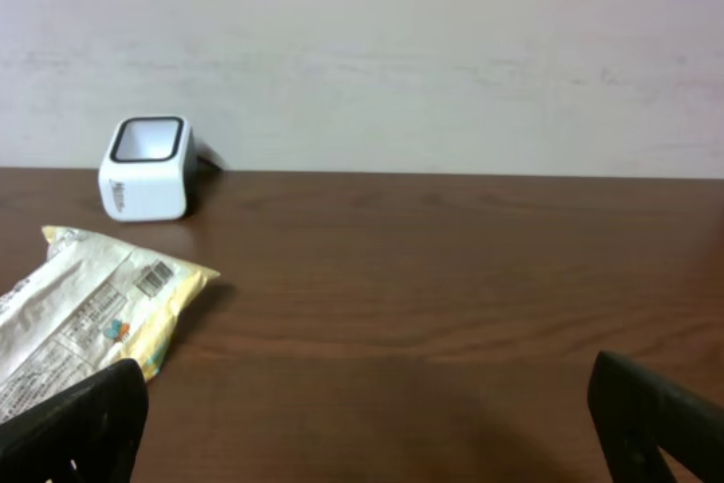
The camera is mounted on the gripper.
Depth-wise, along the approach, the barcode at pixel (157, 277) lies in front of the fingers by 184 mm.
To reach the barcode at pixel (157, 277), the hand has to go left.
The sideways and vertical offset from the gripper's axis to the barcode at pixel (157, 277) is 139 mm left and 74 mm down.
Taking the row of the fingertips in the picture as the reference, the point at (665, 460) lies below it.
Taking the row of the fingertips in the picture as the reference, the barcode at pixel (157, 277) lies above it.
